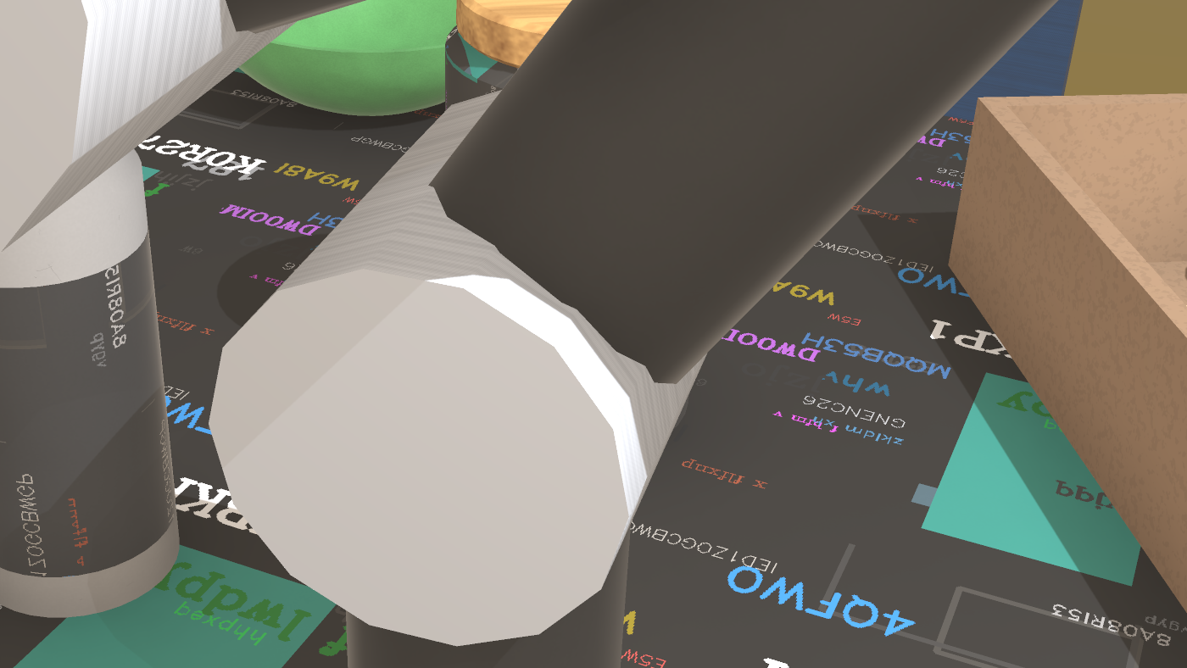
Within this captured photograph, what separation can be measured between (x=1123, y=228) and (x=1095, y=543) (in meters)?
0.196

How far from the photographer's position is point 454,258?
11.31 inches

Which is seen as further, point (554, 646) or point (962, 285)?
point (962, 285)

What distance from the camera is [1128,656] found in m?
0.496

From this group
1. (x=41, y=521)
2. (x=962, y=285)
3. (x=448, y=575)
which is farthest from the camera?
(x=962, y=285)

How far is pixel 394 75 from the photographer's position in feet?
2.460

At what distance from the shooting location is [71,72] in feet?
0.607

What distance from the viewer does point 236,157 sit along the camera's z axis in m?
0.756

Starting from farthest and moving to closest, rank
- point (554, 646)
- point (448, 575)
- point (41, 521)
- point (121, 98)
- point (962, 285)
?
1. point (962, 285)
2. point (41, 521)
3. point (554, 646)
4. point (448, 575)
5. point (121, 98)

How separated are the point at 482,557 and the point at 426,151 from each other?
83 mm

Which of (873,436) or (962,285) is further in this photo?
(962,285)

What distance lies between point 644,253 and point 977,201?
1.351 feet

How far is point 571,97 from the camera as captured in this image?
279 millimetres

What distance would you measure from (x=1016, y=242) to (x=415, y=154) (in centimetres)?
35.2

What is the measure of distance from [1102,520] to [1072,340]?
0.223 ft

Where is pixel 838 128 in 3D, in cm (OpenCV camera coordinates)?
(3.8, -3.2, 26.5)

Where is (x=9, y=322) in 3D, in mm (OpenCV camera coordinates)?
(-151, -3, 437)

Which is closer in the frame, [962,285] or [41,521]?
[41,521]

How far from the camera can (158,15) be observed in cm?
19.8

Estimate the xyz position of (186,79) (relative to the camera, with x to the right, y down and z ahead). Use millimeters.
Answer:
(-52, -32, 215)

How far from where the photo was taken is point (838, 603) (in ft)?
1.674

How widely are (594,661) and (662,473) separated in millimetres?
213

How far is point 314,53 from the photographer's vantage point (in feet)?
2.422
